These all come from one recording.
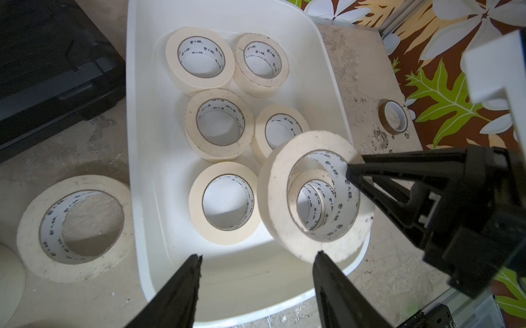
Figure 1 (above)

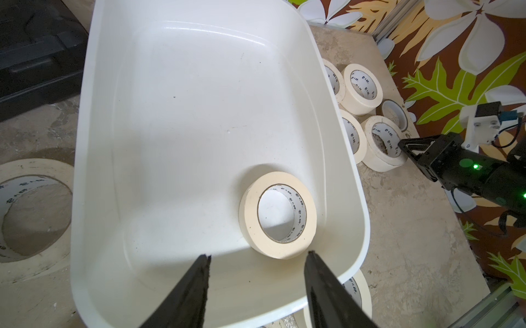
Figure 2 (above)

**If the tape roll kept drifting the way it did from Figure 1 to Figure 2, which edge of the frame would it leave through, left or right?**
right

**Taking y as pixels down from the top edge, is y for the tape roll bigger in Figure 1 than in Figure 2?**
no

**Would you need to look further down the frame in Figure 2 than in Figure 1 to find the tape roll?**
yes

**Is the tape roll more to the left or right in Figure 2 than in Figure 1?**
right

